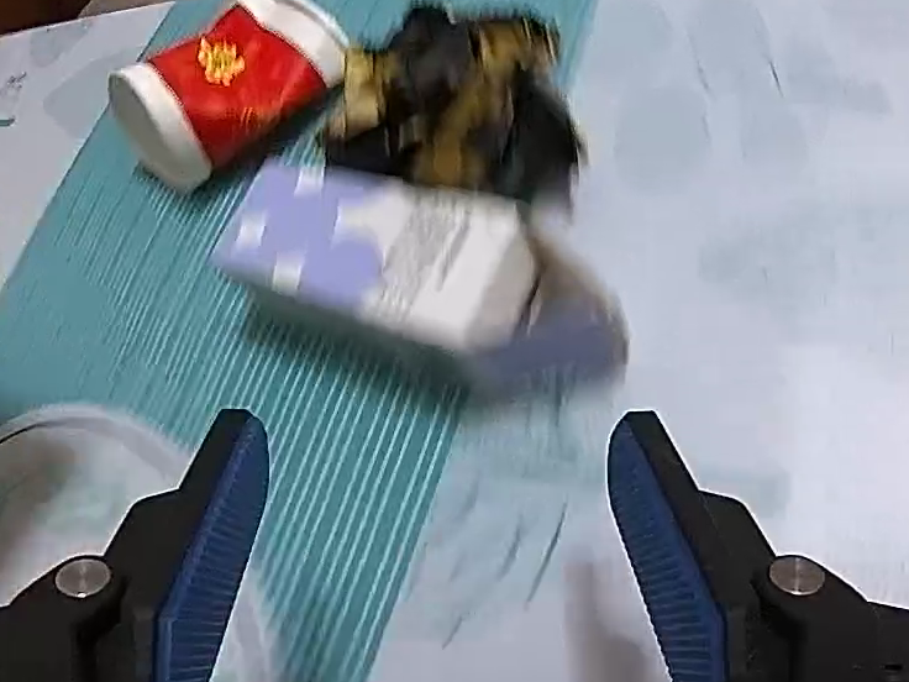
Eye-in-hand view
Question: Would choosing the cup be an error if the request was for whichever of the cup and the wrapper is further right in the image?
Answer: yes

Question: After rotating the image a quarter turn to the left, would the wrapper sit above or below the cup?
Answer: above

